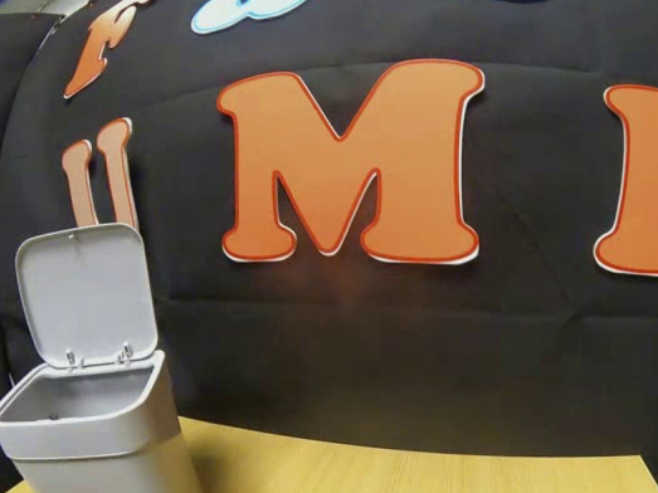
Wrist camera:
point [123, 343] camera distance (millimeters) = 553
point [302, 247] z-depth (millimeters) = 618
point [554, 164] distance from lens (millimeters) = 469
point [483, 122] to point [554, 164] straight line (millimeters) = 110
farther of point [483, 122] and point [227, 291] = point [227, 291]
point [186, 302] depth (from camera) (millimeters) = 705
